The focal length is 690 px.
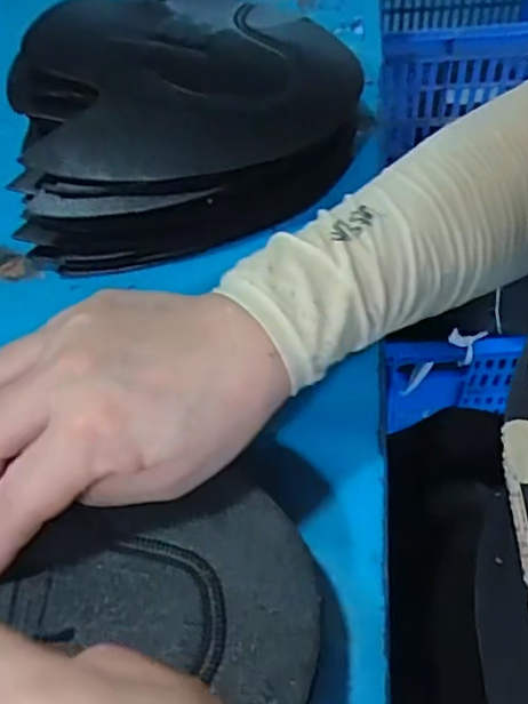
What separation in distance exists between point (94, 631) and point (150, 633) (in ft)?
0.066

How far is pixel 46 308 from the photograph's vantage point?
1.280 ft

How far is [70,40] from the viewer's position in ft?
1.257

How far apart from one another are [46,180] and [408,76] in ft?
1.610

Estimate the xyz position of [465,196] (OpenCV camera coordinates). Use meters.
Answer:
(0.087, -0.067, 0.292)

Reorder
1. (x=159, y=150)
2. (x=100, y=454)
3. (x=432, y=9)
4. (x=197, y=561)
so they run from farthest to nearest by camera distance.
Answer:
(x=432, y=9), (x=159, y=150), (x=197, y=561), (x=100, y=454)

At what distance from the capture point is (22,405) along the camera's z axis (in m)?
0.244

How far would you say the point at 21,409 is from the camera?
24.4 centimetres

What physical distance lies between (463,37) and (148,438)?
61.8 centimetres

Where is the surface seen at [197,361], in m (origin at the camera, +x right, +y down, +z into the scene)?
(-0.024, 0.003, 0.249)

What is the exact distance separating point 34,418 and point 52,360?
0.069 feet

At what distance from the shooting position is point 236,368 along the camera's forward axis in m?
0.250

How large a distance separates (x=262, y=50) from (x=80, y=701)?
346 mm

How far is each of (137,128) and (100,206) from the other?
0.047m

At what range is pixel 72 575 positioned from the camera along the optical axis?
26.1 centimetres

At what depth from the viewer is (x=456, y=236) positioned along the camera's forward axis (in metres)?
0.287

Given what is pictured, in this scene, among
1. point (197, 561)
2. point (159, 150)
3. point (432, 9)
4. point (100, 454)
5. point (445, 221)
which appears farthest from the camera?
point (432, 9)

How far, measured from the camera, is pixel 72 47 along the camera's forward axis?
1.251 feet

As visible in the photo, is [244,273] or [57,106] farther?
[57,106]

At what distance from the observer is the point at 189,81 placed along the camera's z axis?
37.8 cm

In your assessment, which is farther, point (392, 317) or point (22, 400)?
point (392, 317)

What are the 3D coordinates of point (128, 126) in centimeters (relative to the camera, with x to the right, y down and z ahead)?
(-7.3, -12.1, 36.6)

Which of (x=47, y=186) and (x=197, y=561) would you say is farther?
(x=47, y=186)
